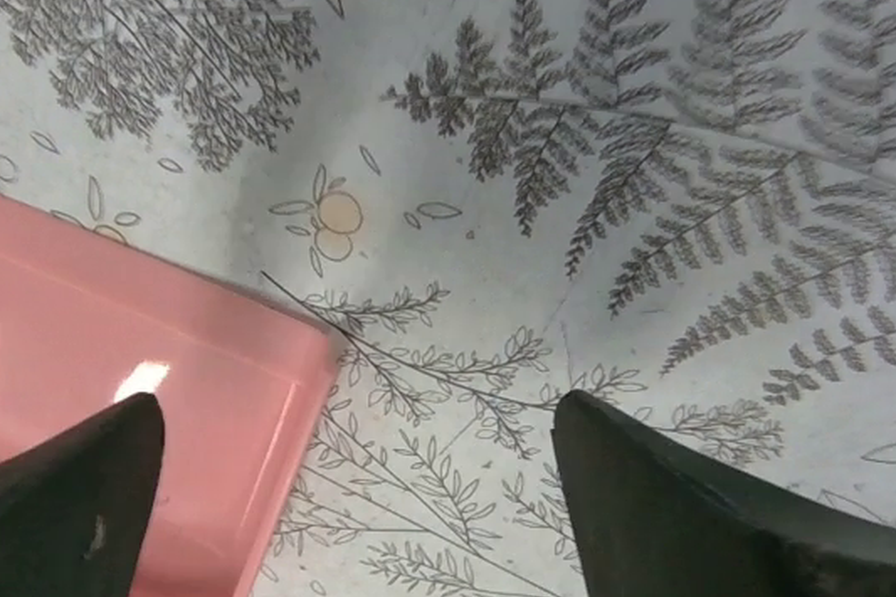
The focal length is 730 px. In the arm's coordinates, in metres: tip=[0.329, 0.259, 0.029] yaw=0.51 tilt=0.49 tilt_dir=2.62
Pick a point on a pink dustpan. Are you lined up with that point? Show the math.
Pink dustpan: at (29, 362)
Where the gripper would land: (389, 347)
Gap right in the image ≈ -0.103 m
Gap up in the image ≈ -0.019 m
Image right, in the arm's axes = (cos(yaw), sin(yaw)) = (cos(0.51), sin(0.51)) = (0.873, 0.488)
Image up, in the arm's axes = (-sin(yaw), cos(yaw)) = (-0.488, 0.873)
Move = gap right × image right + gap up × image up = -0.103 × (0.873, 0.488) + (-0.019) × (-0.488, 0.873) = (-0.081, -0.067) m
Goal = tip + move = (0.329, 0.259) + (-0.081, -0.067) = (0.248, 0.192) m
Distance to move = √((-0.081)² + (-0.067)²) = 0.105 m
Lined up (within 0.02 m)? 0.105 ≥ 0.02, so no
